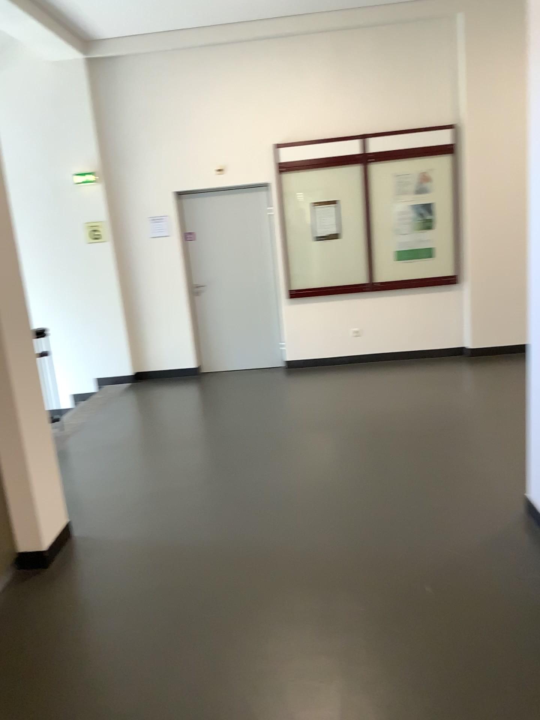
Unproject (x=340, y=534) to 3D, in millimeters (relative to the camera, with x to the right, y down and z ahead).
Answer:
(369, 939, 3080)

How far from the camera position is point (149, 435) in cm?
480

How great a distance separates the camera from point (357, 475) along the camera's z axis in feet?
12.3

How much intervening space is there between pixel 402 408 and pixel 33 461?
9.92ft

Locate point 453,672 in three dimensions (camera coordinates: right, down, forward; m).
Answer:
(0.65, 1.12, 2.10)

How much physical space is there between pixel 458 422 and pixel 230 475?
70.9 inches

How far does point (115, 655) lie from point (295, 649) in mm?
707

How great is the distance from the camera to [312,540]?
3053 millimetres

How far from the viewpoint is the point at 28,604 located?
2.72 metres

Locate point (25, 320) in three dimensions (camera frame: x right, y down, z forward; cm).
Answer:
(-117, -15, 287)

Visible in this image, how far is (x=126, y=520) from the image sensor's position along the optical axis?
3430 mm

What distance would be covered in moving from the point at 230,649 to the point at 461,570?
1.08m

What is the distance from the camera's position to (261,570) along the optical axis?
282 centimetres

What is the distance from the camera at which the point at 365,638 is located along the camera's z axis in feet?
7.56

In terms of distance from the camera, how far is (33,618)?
262 cm

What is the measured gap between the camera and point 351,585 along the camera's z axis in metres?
2.64

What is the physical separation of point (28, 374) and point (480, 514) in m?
2.41

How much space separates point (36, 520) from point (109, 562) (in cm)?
43
